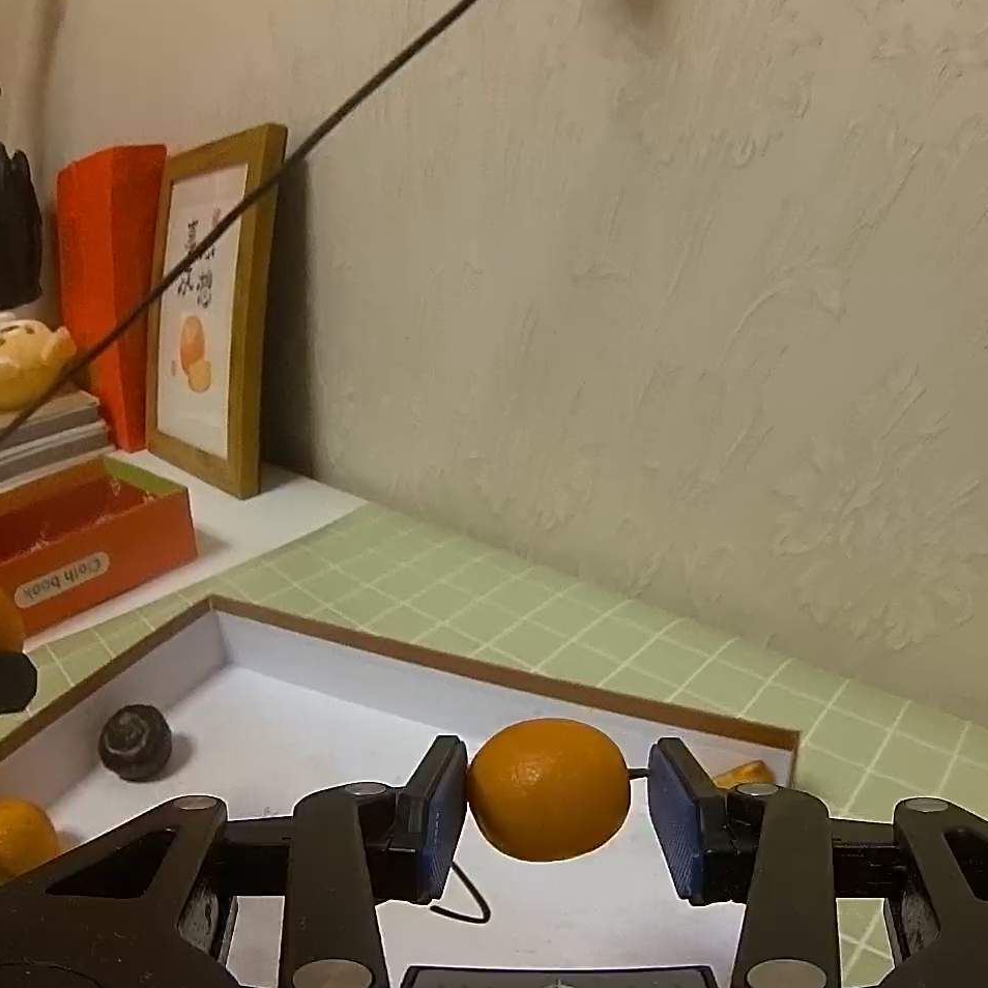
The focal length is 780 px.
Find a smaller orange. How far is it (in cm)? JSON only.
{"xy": [551, 787], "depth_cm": 13.2}
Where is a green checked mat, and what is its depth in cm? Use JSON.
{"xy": [903, 725], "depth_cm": 38.9}
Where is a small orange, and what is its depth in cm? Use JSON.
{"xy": [15, 834], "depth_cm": 25.4}
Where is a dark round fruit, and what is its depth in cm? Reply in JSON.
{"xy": [137, 741], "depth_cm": 33.2}
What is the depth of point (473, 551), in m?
0.569
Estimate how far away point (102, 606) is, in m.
0.497
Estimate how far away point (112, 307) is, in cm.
75.2
